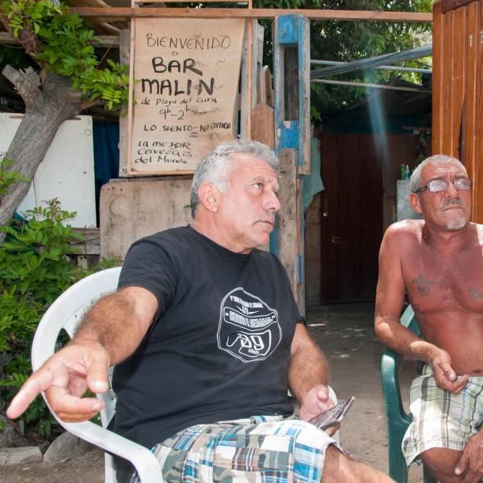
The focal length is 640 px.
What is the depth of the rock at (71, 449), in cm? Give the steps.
Edge pixels: (43, 460), (91, 444)
True span ≈ 29.7 cm
Span in pixels = √((91 - 43)² + (460 - 444)²) = 51 px
Depth = focal length · true span / span in pixels = 640 · 29.7 / 51 = 372.7 cm
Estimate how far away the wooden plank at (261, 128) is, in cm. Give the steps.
Edge pixels: (263, 102), (262, 143)
True span ≈ 26.8 cm
Span in pixels = √((263 - 262)² + (143 - 102)²) = 41 px
Depth = focal length · true span / span in pixels = 640 · 26.8 / 41 = 418.3 cm
